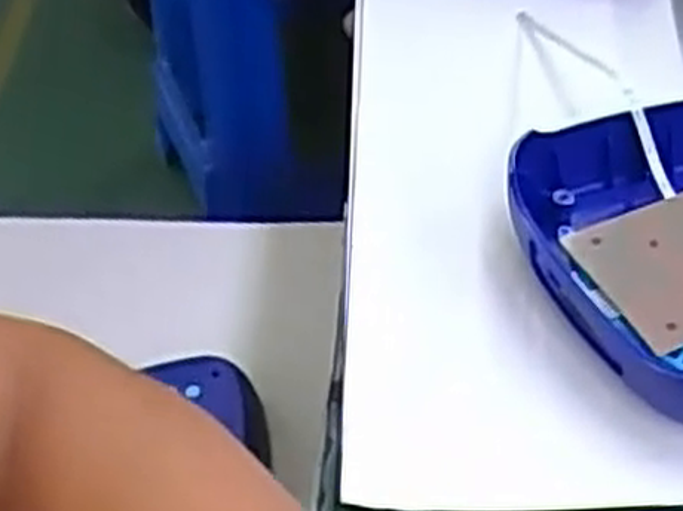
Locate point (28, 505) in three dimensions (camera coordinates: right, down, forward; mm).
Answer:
(-92, 75, 364)

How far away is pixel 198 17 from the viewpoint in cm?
134.2

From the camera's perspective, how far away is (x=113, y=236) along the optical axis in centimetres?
119.0

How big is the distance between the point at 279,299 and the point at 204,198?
1.155 feet

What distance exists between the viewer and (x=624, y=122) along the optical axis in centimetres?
54.4

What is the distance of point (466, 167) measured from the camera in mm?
861

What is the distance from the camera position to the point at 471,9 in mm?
744

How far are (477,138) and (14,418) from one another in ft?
1.682

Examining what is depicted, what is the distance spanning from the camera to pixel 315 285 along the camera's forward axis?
3.784 ft

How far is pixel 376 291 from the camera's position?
3.214 feet

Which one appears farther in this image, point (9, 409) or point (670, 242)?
point (670, 242)

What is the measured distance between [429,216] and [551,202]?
0.420 meters

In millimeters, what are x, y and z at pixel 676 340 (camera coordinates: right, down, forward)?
(140, 36, 474)

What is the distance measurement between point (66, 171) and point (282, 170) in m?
0.540

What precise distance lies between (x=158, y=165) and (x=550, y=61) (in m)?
1.059

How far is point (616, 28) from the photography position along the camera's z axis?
69.7cm

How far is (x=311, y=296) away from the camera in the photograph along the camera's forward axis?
1.162 meters

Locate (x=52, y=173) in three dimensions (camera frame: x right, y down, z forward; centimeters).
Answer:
(-42.6, -12.2, 183.4)

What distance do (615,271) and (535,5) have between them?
255 mm
